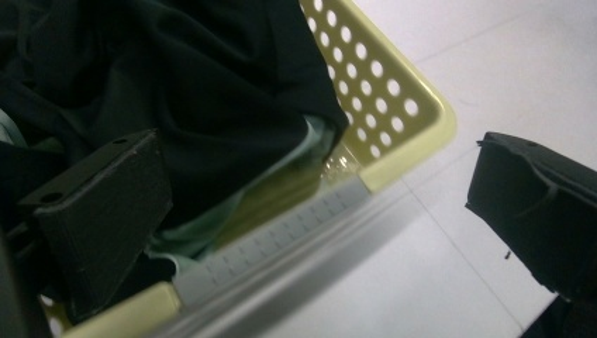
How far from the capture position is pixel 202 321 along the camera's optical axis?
0.537ft

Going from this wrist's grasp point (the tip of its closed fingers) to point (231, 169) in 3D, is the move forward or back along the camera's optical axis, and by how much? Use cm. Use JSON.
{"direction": "forward", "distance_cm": 2.0}

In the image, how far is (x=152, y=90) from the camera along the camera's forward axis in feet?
0.42

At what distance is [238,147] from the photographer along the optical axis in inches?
5.14

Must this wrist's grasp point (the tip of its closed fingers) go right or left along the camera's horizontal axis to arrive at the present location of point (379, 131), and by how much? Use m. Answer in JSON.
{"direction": "right", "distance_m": 0.045}

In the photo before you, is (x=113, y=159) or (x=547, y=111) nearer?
(x=113, y=159)

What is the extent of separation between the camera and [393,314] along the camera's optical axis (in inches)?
7.07

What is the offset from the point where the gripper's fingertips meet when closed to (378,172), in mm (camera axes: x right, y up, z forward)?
(28, -6, 19)

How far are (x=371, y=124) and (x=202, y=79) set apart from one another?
10.9 cm

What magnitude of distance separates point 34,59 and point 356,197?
0.17 meters

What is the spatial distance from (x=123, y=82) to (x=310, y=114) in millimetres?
86

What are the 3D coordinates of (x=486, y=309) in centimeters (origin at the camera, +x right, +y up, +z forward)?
(11.7, -8.7, 18.9)

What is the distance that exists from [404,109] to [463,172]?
101mm

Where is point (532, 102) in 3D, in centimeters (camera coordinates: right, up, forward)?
(21.6, 6.2, 28.0)

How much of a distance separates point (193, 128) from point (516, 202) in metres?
0.12

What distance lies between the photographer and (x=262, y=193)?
17.7 cm

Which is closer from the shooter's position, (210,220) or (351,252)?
(210,220)

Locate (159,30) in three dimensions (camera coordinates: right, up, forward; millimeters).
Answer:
(-57, 57, 125)

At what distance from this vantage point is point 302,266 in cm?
18.4

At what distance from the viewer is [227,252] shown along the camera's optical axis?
0.337 ft

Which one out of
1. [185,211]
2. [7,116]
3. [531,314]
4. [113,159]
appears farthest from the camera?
[531,314]

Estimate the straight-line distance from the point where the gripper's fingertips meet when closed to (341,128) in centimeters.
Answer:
7.0

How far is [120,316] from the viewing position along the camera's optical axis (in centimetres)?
9.3

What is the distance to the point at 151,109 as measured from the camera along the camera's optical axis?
12.6 cm

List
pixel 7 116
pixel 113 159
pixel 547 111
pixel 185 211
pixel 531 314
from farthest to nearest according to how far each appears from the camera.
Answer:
pixel 547 111, pixel 531 314, pixel 7 116, pixel 185 211, pixel 113 159

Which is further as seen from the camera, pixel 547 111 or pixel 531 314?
pixel 547 111

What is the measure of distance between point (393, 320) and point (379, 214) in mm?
64
